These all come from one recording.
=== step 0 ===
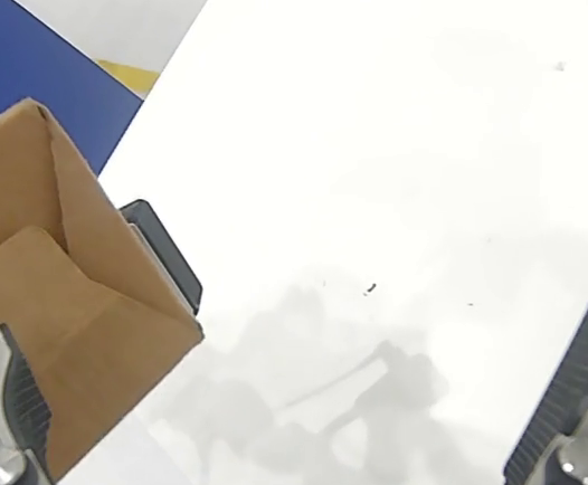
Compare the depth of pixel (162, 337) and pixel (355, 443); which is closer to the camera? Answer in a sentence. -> Of pixel (162, 337) and pixel (355, 443), the camera is closer to pixel (162, 337).
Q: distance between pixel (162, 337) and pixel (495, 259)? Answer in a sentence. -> The real-world distance between pixel (162, 337) and pixel (495, 259) is approximately 26.9 centimetres.
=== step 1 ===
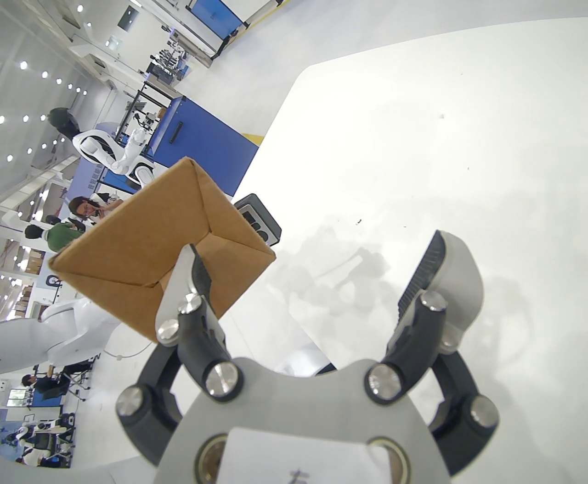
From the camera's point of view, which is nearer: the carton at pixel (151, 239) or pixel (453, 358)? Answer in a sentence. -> Of the two, the carton at pixel (151, 239) and pixel (453, 358), the one nearest the camera is pixel (453, 358).
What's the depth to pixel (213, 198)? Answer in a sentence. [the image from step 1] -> The distance from the camera to pixel (213, 198) comes out to 12.6 centimetres.
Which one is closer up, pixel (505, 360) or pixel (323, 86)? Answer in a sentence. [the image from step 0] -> When pixel (505, 360) and pixel (323, 86) are compared by distance to the camera, the closer is pixel (505, 360).
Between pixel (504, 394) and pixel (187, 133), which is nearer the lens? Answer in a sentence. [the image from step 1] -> Comparing pixel (187, 133) and pixel (504, 394), the smaller distance from the camera belongs to pixel (504, 394).
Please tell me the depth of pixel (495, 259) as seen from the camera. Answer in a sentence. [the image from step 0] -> Pixel (495, 259) is at a depth of 36.6 centimetres.
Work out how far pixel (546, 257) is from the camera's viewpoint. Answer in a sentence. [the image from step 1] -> Along the camera's viewing axis, pixel (546, 257) is 21.7 centimetres out.
